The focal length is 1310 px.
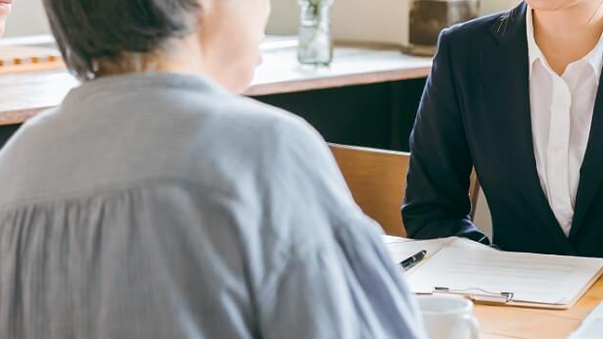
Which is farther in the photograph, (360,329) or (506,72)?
(506,72)

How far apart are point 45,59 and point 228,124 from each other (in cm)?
243

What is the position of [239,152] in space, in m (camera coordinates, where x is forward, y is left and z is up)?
(1.01, 0.05, 0.01)

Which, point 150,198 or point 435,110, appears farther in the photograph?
point 435,110

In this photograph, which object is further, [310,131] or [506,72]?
[506,72]

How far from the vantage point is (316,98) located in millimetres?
3548

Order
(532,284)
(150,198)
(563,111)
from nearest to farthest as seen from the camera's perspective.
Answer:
(150,198), (532,284), (563,111)

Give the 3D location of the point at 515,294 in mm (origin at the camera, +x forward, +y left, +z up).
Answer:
(1704, -278, -162)

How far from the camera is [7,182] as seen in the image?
3.59 feet

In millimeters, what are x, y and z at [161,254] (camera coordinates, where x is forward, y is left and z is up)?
(1001, 106, -65)

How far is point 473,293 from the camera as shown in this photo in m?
1.71

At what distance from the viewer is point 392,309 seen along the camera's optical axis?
1054 mm

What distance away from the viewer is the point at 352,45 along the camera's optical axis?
4.10 m

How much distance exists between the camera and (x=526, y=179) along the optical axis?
2.11m

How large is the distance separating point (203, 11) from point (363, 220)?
0.22 meters

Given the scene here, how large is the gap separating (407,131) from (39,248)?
9.02 feet

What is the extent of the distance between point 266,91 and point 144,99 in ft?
6.74

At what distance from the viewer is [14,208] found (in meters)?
1.08

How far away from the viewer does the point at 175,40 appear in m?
1.08

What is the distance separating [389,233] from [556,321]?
89 centimetres

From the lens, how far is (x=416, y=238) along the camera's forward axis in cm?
216

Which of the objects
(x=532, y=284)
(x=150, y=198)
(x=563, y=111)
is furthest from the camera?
(x=563, y=111)

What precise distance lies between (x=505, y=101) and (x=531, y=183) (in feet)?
0.47
